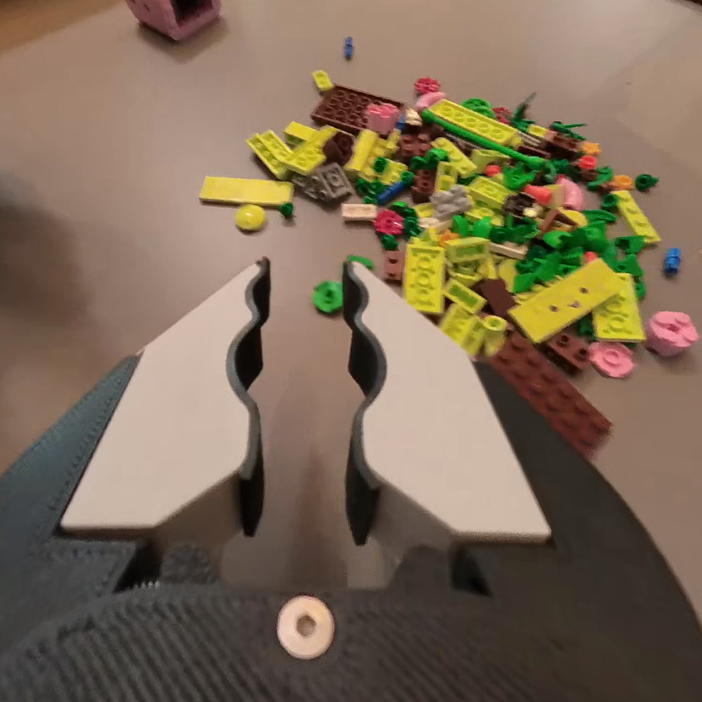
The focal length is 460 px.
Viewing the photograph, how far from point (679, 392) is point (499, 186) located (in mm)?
114

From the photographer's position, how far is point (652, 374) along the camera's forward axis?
0.201m

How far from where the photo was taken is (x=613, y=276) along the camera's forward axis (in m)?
0.204

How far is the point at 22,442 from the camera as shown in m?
0.182

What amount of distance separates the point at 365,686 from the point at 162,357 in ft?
0.215

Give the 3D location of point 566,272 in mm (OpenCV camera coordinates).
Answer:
(94, -38, 214)

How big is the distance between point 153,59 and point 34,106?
3.28 inches

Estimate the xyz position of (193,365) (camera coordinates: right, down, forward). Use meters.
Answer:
(-0.032, 0.002, 0.090)

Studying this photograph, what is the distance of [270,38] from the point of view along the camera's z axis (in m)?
0.295

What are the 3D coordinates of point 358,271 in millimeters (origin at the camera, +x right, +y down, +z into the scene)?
(1, -23, 124)

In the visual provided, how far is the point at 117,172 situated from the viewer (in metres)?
0.243

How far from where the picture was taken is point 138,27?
0.301 metres

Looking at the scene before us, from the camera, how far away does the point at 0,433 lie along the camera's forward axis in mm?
183

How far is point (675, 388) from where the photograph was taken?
19.9 cm

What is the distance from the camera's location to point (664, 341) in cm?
19.6
